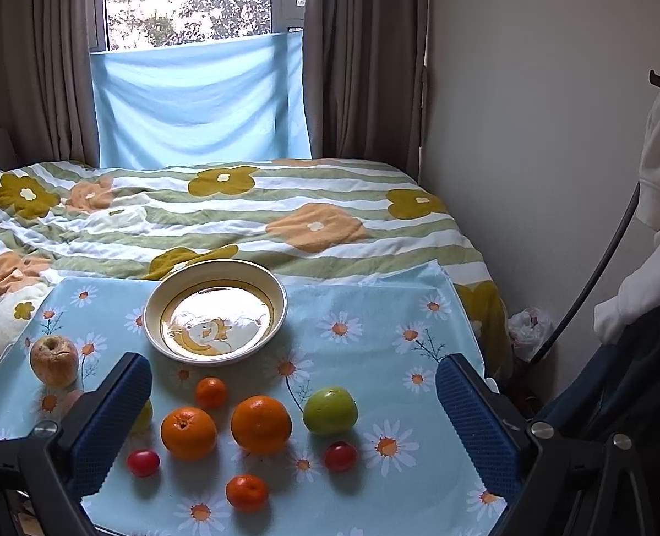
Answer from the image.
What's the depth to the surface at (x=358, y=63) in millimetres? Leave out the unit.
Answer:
1299
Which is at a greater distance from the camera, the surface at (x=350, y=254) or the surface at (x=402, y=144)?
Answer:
surface at (x=402, y=144)
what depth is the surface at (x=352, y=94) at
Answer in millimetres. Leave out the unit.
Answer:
1388
